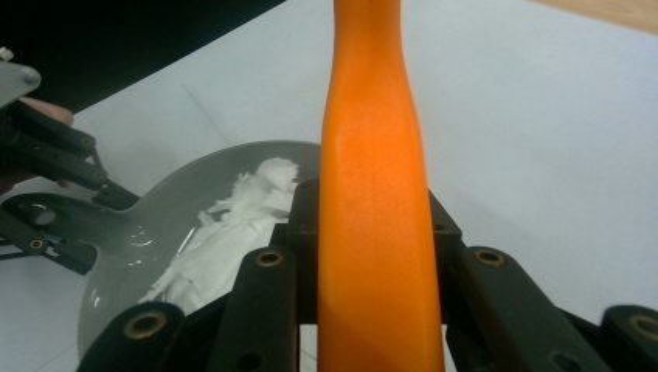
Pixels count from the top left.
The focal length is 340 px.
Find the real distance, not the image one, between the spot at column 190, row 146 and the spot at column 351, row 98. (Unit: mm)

236

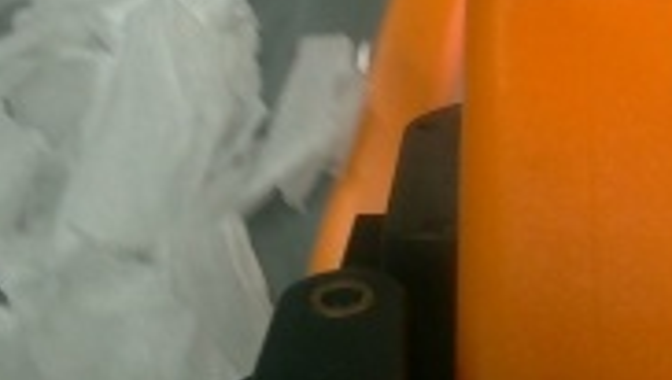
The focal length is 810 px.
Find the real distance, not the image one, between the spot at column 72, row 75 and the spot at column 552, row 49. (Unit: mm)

137

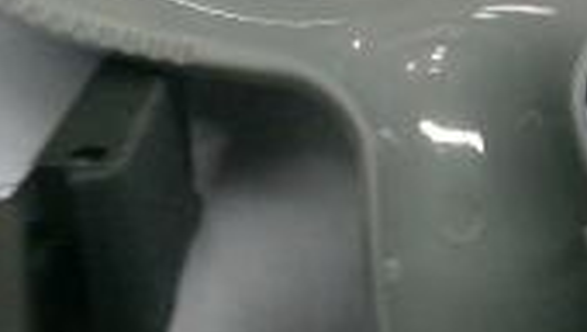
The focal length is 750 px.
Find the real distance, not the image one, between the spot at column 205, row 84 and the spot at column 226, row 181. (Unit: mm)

15

